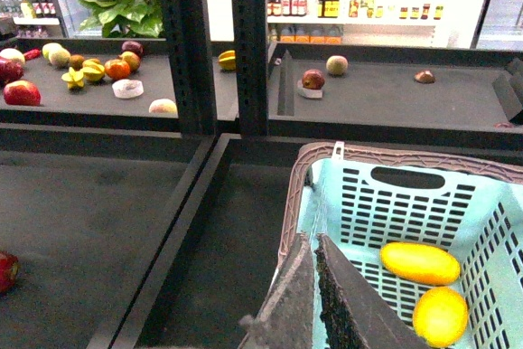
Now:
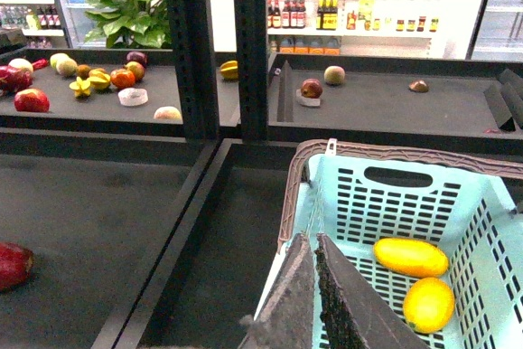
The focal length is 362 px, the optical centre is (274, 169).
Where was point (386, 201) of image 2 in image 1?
[394, 203]
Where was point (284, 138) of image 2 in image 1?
[285, 133]
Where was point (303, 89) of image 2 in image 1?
[304, 81]
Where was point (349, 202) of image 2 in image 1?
[354, 204]
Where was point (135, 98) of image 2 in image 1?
[130, 89]
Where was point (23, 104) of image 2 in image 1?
[12, 97]
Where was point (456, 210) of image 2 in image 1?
[470, 213]
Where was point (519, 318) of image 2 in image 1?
out of view
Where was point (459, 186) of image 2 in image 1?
[473, 188]
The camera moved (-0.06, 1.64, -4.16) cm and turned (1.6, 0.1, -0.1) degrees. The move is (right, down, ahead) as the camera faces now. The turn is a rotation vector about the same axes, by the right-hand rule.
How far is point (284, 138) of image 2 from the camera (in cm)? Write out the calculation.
In image 1: (285, 133)
Lens distortion: small
Corrected for the turn = (285, 133) rotated by (-1.6, -0.1, 0.1) degrees = (284, 143)
Parallax in y = 143 - 138 = 5 px, too small to triangulate
Depth by eye ≈ 97.0 cm
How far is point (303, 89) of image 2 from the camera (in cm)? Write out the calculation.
In image 1: (304, 81)
Lens distortion: small
Corrected for the turn = (304, 81) rotated by (-1.6, -0.1, 0.1) degrees = (303, 92)
Parallax in y = 92 - 89 = 3 px, too small to triangulate
Depth by eye ≈ 127.3 cm
